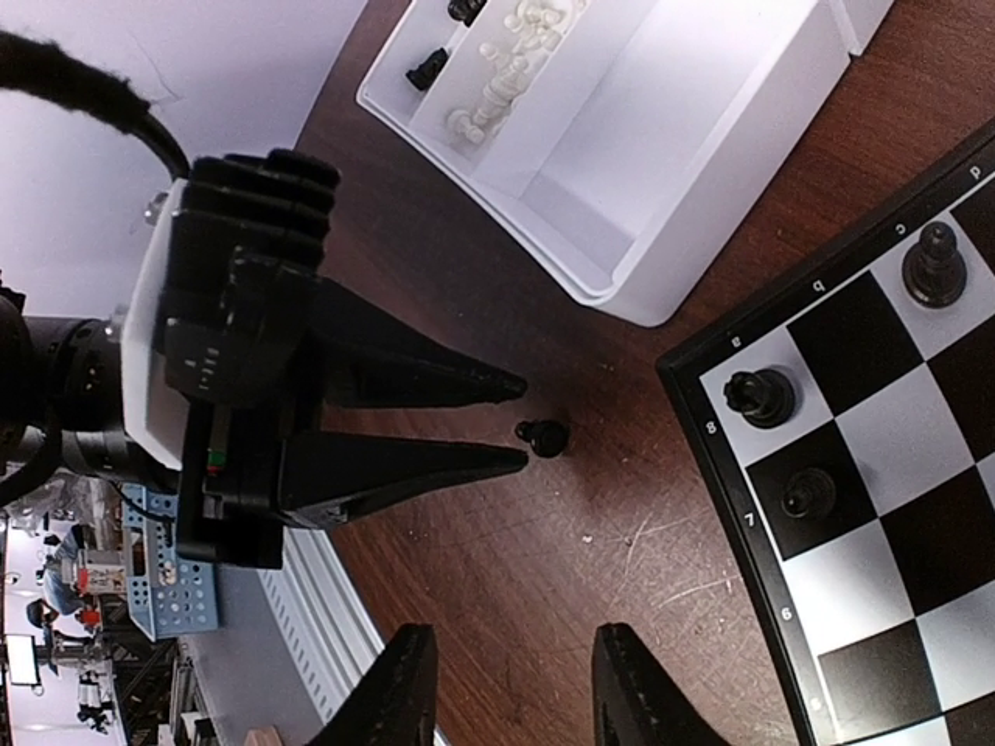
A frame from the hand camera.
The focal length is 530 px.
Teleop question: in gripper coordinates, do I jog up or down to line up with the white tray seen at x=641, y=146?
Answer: Up
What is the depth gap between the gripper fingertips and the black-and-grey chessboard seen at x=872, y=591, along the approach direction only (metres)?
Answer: 0.017 metres
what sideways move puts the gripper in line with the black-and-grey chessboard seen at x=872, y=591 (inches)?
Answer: Right: 3.9 inches
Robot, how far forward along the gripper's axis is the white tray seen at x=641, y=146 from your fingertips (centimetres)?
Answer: 16.2 centimetres
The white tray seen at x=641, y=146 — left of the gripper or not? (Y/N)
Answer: N
